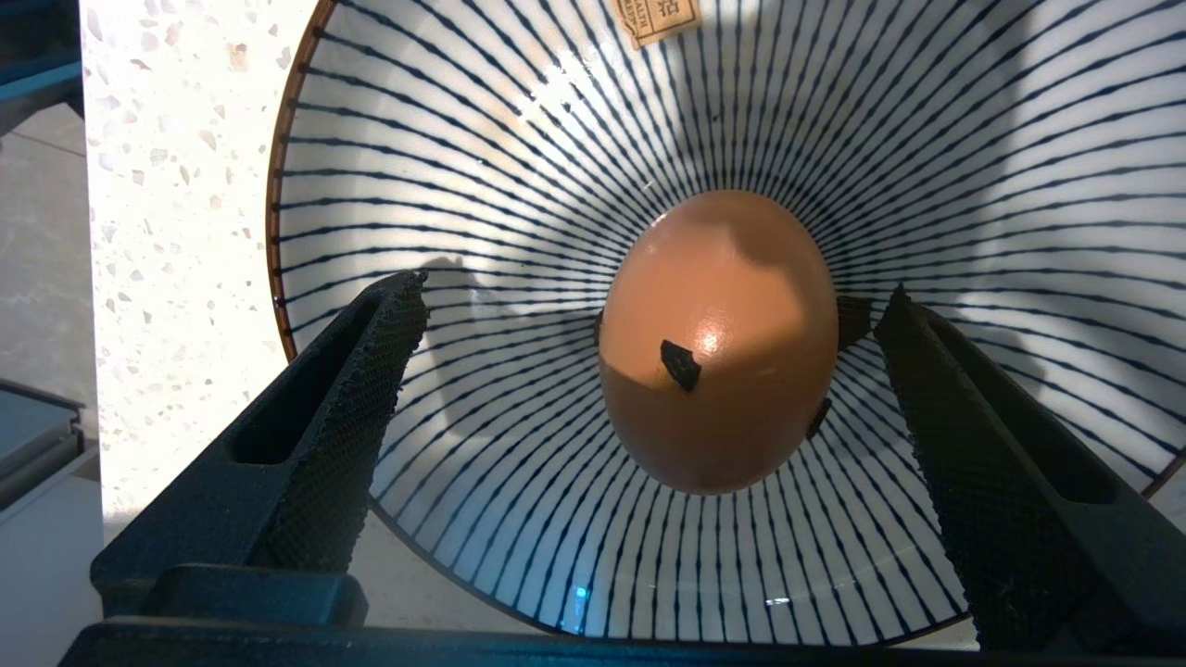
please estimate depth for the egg The egg sits 0.094 m from the camera.
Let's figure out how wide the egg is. The real-world width of the egg is close to 0.041 m.
